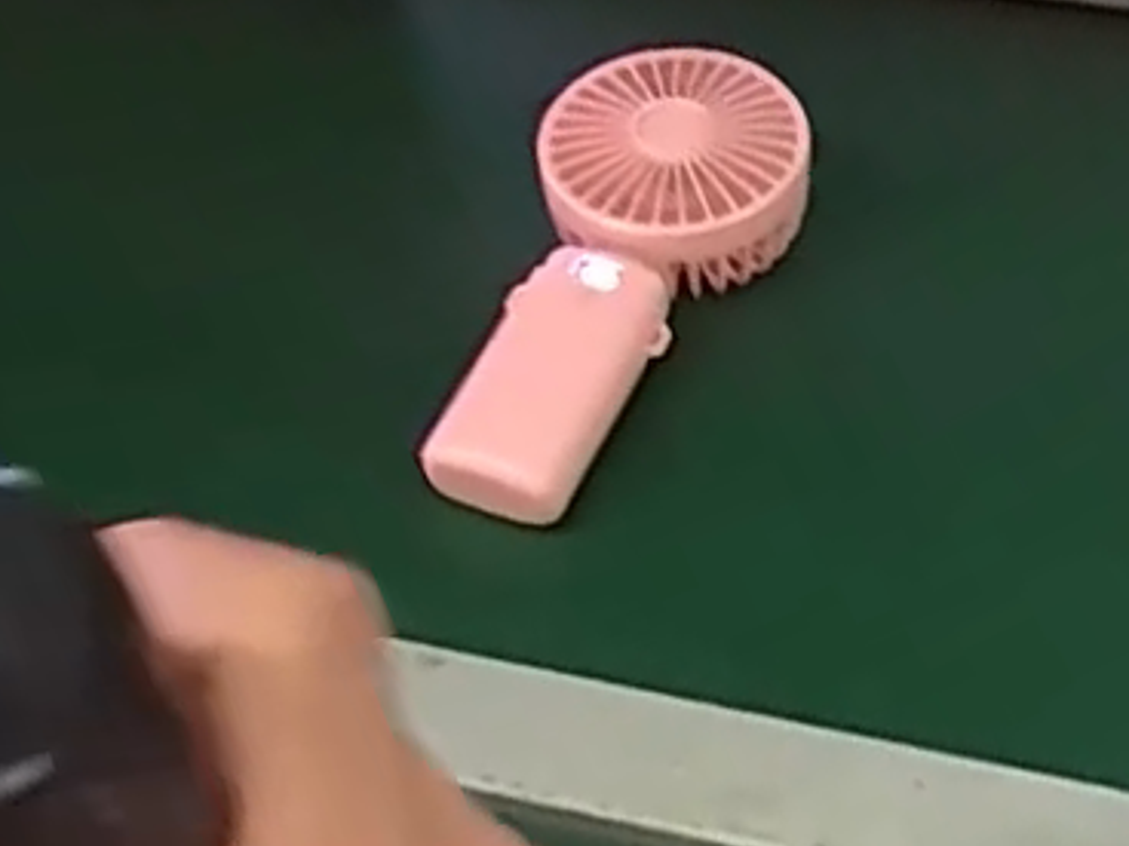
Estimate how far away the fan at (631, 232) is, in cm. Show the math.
Opposite edges: (717, 48), (542, 526)
True span ≈ 16.6 cm
Apparent span = √((717 − 542)² + (526 − 48)²) = 509 px
Focal length ≈ 1740 px
Depth = focal length × true span ÷ apparent span = 1740 × 16.6 ÷ 509 = 56.7 cm
